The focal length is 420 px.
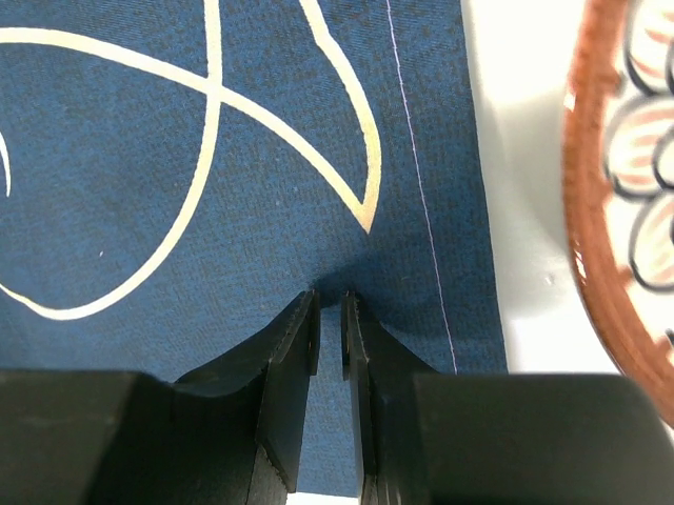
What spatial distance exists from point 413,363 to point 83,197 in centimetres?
14.1

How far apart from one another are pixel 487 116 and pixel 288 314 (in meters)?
0.078

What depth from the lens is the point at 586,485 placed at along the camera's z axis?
1.14 inches

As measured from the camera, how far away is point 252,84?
0.400ft

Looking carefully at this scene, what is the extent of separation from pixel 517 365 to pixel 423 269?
0.048 m

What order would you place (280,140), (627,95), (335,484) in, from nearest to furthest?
(627,95) < (280,140) < (335,484)

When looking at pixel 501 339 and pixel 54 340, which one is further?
pixel 54 340

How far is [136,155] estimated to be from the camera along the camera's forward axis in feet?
0.467

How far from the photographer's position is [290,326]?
109 mm

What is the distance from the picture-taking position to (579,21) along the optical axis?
96 mm

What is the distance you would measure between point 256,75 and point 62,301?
14.1 centimetres

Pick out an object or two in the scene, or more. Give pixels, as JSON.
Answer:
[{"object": "brown-rimmed patterned plate", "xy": [586, 200]}]

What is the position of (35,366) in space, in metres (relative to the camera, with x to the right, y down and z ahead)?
(-0.162, 0.061, 0.212)

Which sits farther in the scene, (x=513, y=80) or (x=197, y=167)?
(x=197, y=167)

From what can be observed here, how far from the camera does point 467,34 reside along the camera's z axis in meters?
0.104

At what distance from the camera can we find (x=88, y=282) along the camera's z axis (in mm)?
174

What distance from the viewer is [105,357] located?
0.637ft

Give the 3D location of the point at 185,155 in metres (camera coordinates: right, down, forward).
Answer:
(-0.054, -0.032, 0.138)
